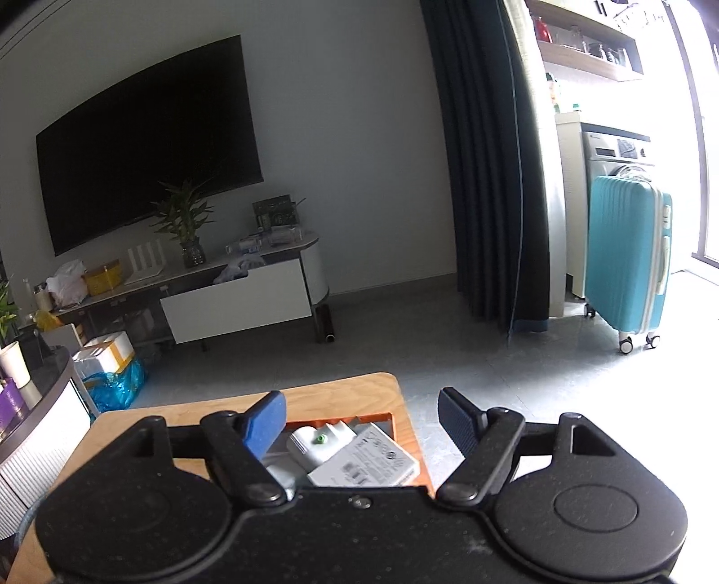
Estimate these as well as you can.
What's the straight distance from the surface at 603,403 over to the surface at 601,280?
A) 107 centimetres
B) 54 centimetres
B)
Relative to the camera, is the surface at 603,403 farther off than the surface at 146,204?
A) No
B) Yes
A)
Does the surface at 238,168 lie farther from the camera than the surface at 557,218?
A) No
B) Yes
B)
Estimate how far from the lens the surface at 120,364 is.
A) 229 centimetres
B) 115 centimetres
B)
